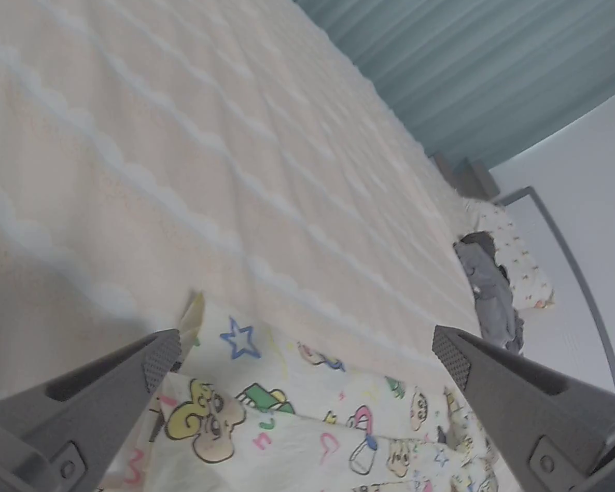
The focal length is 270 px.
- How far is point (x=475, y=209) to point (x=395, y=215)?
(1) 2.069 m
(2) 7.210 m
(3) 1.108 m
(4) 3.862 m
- (3)
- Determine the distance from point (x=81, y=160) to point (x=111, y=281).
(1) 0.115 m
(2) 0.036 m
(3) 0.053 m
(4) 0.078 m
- (4)
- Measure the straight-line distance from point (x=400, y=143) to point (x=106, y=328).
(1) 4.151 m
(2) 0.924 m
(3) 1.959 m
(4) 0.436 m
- (2)
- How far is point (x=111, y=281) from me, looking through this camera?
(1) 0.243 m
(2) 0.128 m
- (2)
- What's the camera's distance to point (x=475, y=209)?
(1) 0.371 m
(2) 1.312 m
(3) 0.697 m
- (2)
